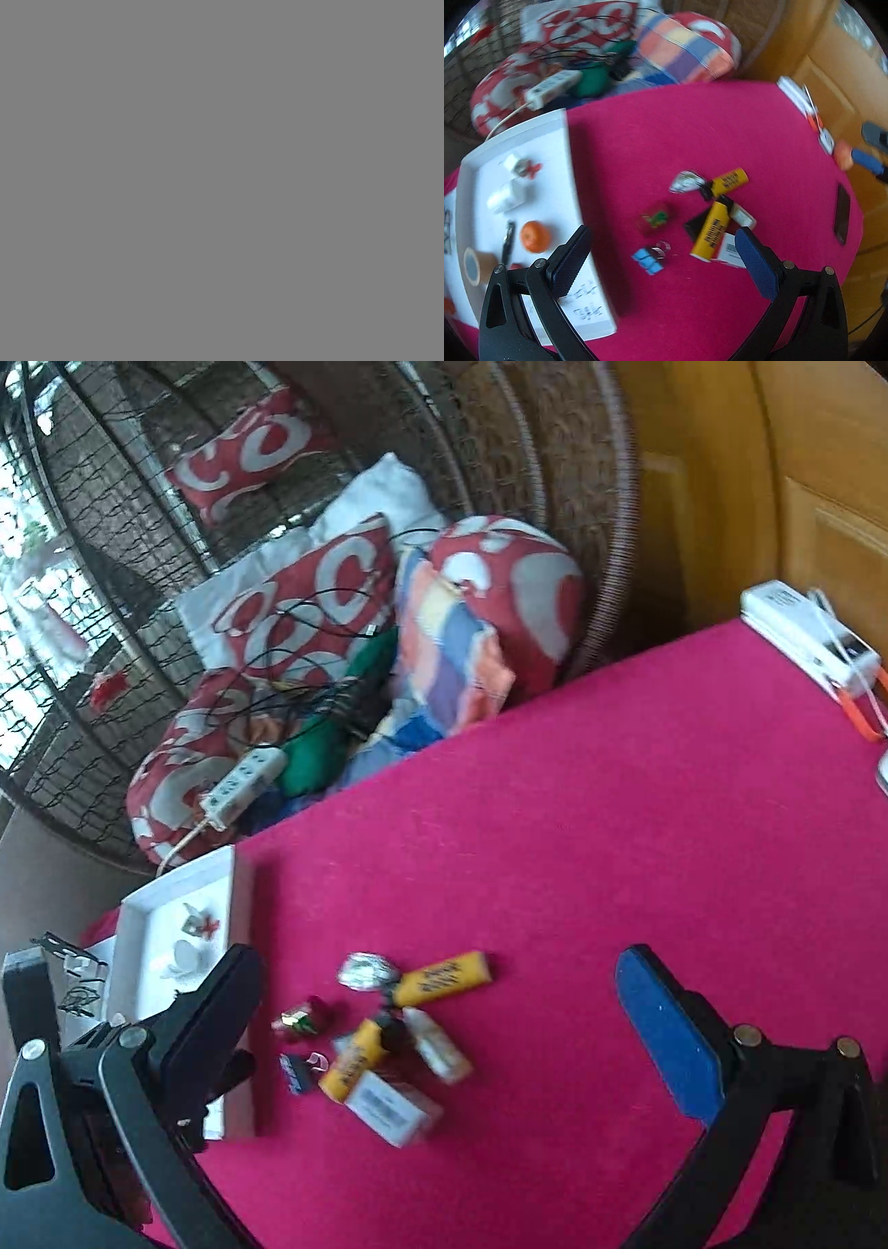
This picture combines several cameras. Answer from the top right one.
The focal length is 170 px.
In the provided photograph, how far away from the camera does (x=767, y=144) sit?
28.5 centimetres

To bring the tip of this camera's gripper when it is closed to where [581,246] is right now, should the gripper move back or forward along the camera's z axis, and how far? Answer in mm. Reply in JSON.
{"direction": "back", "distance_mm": 43}

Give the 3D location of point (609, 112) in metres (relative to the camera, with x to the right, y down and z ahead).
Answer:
(-0.093, -0.118, 0.264)

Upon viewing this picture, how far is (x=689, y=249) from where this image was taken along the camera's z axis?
196 millimetres

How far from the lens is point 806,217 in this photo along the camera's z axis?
0.232 m

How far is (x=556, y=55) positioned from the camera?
353 mm

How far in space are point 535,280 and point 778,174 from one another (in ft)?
1.126

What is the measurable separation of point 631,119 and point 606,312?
28.0 cm

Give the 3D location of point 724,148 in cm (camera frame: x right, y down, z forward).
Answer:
(9.9, -5.4, 26.3)

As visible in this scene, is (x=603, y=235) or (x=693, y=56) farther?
(x=693, y=56)

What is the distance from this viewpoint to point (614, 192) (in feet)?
0.698

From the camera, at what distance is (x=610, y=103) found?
0.898ft

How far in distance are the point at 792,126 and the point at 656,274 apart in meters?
0.446

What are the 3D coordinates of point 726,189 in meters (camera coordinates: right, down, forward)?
(0.084, 0.010, 0.221)

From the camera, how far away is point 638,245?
0.627 ft

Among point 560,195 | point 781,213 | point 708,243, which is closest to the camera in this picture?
point 708,243

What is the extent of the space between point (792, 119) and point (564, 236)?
21.72 inches

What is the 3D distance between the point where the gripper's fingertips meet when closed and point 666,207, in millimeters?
57

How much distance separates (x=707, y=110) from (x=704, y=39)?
0.625 ft

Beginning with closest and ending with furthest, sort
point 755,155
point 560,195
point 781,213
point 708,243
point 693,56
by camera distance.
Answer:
point 708,243 < point 560,195 < point 781,213 < point 755,155 < point 693,56

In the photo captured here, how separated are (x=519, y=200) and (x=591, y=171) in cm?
11.6

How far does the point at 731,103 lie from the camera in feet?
1.035

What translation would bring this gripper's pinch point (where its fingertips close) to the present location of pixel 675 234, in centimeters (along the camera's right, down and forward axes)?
(1.4, 3.0, 7.1)

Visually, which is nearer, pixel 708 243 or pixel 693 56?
pixel 708 243

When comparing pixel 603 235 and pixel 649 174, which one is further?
pixel 649 174

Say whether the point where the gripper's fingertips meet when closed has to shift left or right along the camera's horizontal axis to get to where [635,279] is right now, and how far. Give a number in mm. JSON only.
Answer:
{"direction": "left", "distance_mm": 33}

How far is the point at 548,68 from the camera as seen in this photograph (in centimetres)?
31.5
